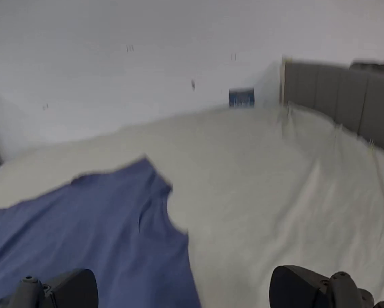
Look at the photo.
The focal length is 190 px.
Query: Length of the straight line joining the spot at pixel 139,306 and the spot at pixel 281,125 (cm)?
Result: Roughly 80.7 centimeters in a straight line.
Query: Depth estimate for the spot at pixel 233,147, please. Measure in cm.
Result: Close to 64.2 centimeters.
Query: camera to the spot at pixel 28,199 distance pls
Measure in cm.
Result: Roughly 47.8 centimeters from the viewpoint.
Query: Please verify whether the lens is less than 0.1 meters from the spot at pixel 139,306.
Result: No
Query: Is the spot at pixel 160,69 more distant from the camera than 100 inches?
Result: No
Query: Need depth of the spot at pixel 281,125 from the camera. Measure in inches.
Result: I'd estimate 30.5 inches.
